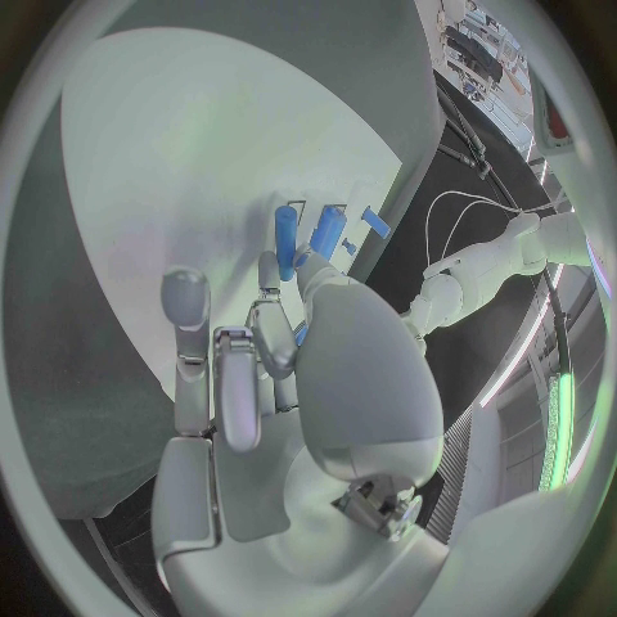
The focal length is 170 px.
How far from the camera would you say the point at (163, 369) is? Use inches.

About 4.6 inches from the camera.

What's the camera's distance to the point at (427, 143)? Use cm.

Estimated at 28.7 centimetres.

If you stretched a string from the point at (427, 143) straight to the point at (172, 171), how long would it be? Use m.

Around 0.516 metres, point to point.

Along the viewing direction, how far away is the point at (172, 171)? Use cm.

Estimated at 5.4 centimetres.

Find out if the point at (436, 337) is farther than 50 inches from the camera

No

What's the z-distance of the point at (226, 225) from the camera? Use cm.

I'd say 9.5 centimetres.

